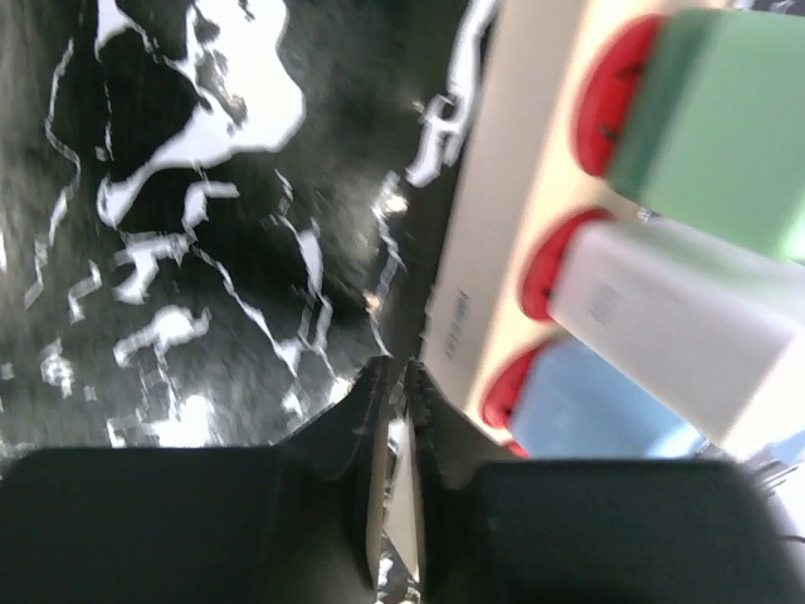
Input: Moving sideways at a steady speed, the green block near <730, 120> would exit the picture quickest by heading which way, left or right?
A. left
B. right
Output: B
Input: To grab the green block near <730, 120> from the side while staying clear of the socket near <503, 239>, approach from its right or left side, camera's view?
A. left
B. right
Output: B
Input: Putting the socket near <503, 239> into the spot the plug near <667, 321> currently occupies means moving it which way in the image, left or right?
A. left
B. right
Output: B
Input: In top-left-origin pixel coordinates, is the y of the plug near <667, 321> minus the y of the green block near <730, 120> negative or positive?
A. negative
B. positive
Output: B
